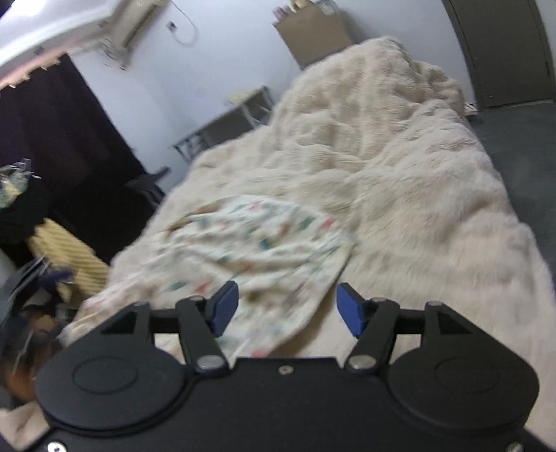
Query: pixel <301, 99> vs pixel <154, 197>, which is further away
[a] pixel <154, 197>
[b] pixel <301, 99>
Result: a
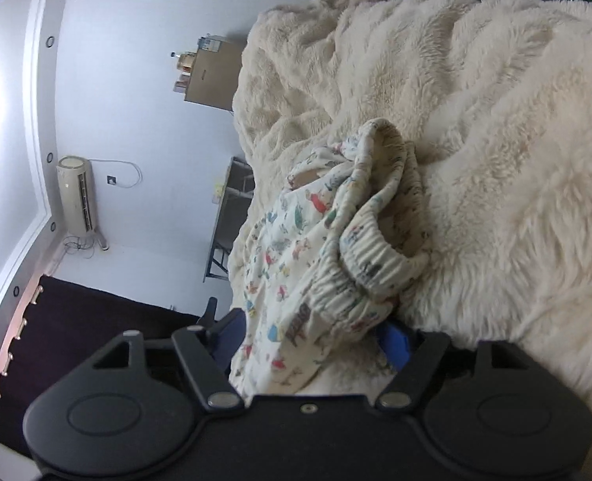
Query: pixel <153, 206> vs pixel <217, 231>, which is further away
[a] pixel <217, 231>
[b] pixel <153, 206>
Result: b
